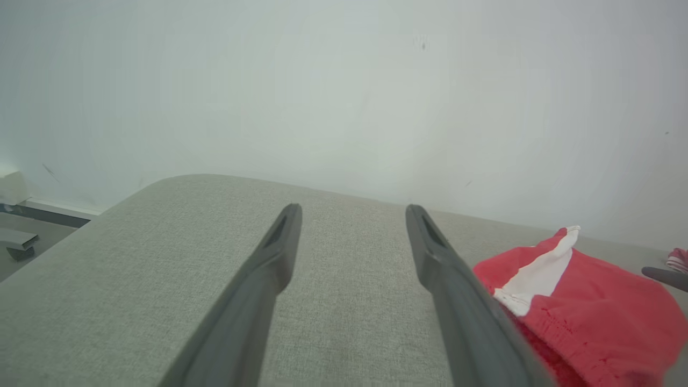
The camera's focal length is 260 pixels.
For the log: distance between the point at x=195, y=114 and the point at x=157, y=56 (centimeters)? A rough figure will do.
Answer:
Approx. 13 centimeters
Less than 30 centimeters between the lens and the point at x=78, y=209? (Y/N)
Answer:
N
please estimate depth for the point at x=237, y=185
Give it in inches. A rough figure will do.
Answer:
Approx. 16 inches
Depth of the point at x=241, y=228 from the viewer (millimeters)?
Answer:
Approx. 305 millimeters
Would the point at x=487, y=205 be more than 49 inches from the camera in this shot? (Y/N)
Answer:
N
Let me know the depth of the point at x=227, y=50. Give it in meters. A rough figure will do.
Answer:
Approx. 0.49 meters
